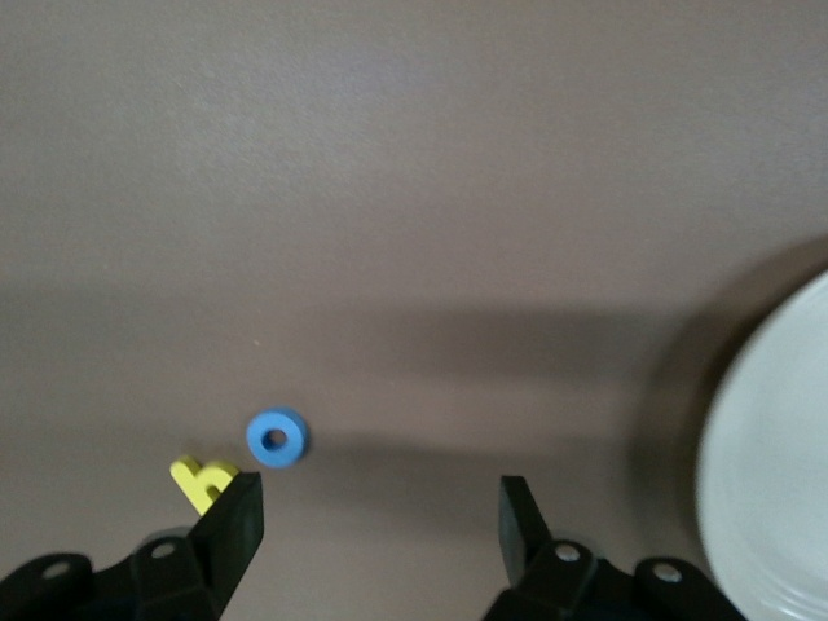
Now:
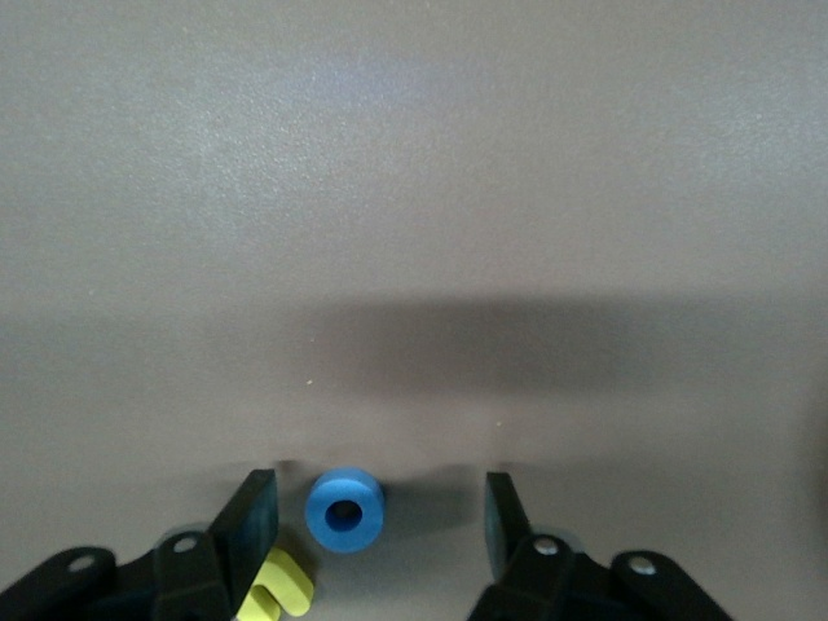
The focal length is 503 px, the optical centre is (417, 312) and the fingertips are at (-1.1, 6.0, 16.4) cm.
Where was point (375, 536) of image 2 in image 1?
[296, 457]
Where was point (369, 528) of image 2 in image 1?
[291, 451]
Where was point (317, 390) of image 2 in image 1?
[264, 349]
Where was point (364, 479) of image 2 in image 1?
[293, 416]
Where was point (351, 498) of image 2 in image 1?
[281, 428]
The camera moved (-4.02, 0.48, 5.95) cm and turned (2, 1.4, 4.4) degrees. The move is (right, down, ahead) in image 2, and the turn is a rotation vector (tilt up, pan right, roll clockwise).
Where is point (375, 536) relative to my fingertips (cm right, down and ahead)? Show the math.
Match in image 1: (296, 457)
Lens distortion: small
Corrected for the turn = (296, 457) rotated by (-2, -1.4, -4.4) degrees = (294, 487)
Shift in x = 294 - 375 = -81 px
Pixels from centre = 294 - 417 = -123 px
Depth = (focal length × move right - pixels from centre × move ahead) / shift = (503 × (-4.02) - (-123) × 5.95) / (-81) = (-2022.06 - (-731.85)) / (-81) = -1290.21 / (-81) = 15.9 cm
Right of the camera = (x - centre x) × depth / focal length = (375 - 417) × 15.9 / 503 = -1.3 cm
Down from the camera = (y - centre y) × depth / focal length = (536 - 312) × 15.9 / 503 = 7.1 cm
From the fingertips = (right, down, depth) - fingertips = (-1.3, 7.1, 15.9) - (-1.1, 6.0, 16.4) = (-0.2, 1.1, -0.5) cm
Between the fingers? maybe
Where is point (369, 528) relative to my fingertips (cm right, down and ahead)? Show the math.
Match in image 1: (291, 451)
Lens distortion: small
Corrected for the turn = (291, 451) rotated by (-2, -1.4, -4.4) degrees = (288, 481)
Shift in x = 288 - 369 = -81 px
Pixels from centre = 288 - 417 = -129 px
Depth = (focal length × move right - pixels from centre × move ahead) / shift = (503 × (-4.02) - (-129) × 5.95) / (-81) = (-2022.06 - (-767.55)) / (-81) = -1254.51 / (-81) = 15.5 cm
Right of the camera = (x - centre x) × depth / focal length = (369 - 417) × 15.5 / 503 = -1.5 cm
Down from the camera = (y - centre y) × depth / focal length = (528 - 312) × 15.5 / 503 = 6.7 cm
From the fingertips = (right, down, depth) - fingertips = (-1.5, 6.7, 15.5) - (-1.1, 6.0, 16.4) = (-0.4, 0.7, -0.9) cm
Between the fingers? yes
